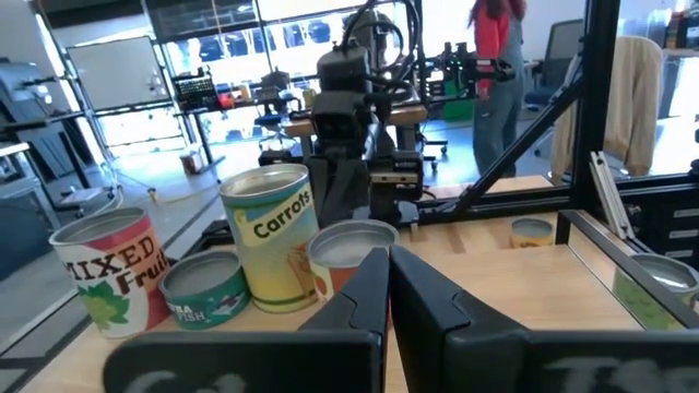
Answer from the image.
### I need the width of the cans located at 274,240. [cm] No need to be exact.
5 cm.

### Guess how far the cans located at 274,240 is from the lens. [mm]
227 mm.

